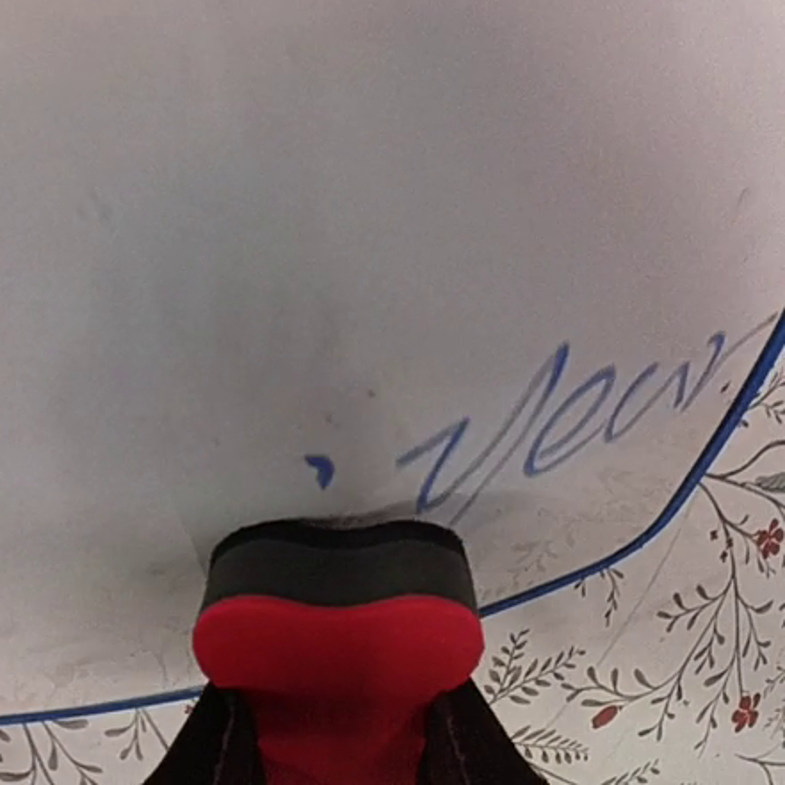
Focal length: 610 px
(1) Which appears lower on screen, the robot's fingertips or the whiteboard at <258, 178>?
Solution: The robot's fingertips
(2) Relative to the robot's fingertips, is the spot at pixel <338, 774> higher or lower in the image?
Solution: Lower
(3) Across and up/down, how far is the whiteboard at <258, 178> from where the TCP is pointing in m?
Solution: Left by 0.01 m / up by 0.08 m
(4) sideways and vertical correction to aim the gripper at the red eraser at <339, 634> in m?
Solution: Left by 0.00 m / up by 0.03 m
